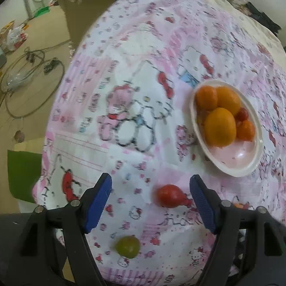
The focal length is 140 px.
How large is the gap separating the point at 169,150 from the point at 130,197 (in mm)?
82

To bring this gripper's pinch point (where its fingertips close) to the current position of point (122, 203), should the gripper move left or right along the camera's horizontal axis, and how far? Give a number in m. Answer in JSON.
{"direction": "left", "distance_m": 0.033}

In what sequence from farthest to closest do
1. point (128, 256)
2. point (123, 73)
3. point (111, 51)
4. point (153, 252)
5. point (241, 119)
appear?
1. point (241, 119)
2. point (111, 51)
3. point (123, 73)
4. point (153, 252)
5. point (128, 256)

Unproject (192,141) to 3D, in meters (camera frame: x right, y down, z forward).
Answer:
(0.077, -0.002, 0.202)

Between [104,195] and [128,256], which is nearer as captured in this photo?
[104,195]

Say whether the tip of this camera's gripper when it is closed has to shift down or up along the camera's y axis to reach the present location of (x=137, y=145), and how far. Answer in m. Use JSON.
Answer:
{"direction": "up", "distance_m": 0.030}

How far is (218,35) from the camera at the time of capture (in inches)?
10.95

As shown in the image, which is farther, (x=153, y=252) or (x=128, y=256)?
(x=153, y=252)

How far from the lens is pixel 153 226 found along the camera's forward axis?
0.526 feet

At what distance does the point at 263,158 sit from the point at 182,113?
0.23m

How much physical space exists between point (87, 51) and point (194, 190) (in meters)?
0.28

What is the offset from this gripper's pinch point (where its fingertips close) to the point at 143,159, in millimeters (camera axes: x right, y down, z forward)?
(-6, -13, 40)

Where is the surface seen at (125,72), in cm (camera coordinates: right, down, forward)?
(-2.9, -10.8, 18.7)

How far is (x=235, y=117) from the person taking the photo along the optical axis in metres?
0.24

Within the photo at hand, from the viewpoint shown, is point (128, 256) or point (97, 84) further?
point (97, 84)

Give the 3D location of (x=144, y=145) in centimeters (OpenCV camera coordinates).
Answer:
(0.3, 0.4, 17.3)

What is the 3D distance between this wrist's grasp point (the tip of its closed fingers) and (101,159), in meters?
0.07

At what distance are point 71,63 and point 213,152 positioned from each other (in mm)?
297

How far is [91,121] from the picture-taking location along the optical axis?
0.570 ft

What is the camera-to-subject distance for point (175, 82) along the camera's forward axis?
21.0cm

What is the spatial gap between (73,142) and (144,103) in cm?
11.2

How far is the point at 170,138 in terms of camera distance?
18.7 centimetres

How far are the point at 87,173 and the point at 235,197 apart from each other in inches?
10.14

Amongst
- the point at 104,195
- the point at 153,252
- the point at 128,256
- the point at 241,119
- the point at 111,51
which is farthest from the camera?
the point at 241,119

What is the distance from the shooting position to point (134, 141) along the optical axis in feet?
0.56

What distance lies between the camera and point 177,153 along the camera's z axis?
0.19 metres

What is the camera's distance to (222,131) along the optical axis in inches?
6.79
